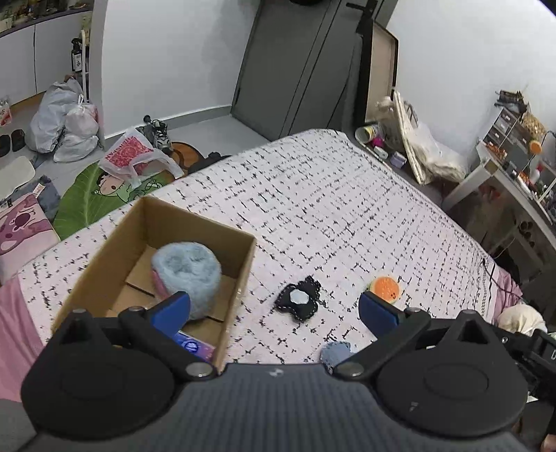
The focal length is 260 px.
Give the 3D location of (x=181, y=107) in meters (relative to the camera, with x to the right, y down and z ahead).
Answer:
(-0.557, -0.737, 1.331)

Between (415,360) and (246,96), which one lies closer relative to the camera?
(415,360)

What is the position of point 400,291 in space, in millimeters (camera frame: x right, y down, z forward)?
(199, 95, 373)

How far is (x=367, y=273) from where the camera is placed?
0.42m

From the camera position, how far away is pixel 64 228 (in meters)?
0.75

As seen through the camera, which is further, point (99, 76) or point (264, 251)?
point (99, 76)

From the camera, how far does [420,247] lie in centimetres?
51.3

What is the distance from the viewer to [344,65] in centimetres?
106.9

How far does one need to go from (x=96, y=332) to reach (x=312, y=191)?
0.49 m

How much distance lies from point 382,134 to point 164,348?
1030 mm

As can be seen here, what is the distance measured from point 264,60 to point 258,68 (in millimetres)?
71

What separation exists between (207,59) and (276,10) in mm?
509

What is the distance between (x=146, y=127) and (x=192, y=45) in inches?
20.19

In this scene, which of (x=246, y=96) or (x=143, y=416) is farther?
(x=246, y=96)

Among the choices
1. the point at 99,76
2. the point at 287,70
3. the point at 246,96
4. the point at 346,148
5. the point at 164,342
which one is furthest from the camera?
the point at 246,96

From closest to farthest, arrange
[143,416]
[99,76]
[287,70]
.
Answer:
[143,416] → [99,76] → [287,70]

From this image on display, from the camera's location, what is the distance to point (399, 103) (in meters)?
0.79

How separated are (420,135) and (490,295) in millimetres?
618

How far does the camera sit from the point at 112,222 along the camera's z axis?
0.34 metres

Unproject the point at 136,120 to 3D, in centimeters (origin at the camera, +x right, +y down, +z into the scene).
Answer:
(-74.7, -60.2, 115.7)

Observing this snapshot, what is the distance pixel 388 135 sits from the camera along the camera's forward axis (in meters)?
0.88

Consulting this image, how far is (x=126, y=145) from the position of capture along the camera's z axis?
39.08 inches

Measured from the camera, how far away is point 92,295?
220 mm
